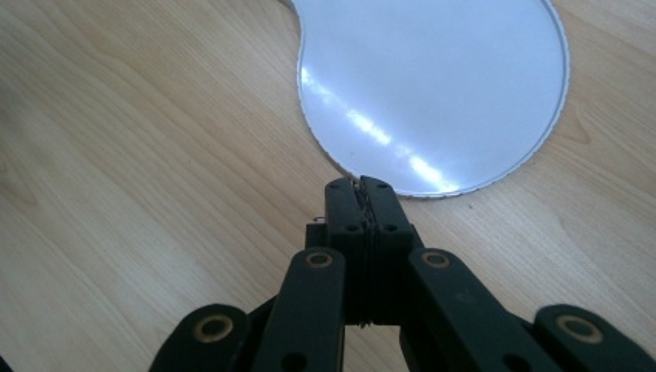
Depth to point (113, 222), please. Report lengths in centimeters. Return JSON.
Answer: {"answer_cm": 25.1}
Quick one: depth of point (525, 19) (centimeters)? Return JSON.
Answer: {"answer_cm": 21.1}
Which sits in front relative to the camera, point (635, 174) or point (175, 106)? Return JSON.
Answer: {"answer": "point (635, 174)"}
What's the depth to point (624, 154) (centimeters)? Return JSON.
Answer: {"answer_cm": 20.4}
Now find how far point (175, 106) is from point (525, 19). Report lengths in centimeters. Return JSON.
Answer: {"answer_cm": 24.7}
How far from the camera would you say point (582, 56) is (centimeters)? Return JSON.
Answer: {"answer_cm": 21.3}
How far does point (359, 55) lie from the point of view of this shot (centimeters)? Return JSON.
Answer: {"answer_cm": 22.4}
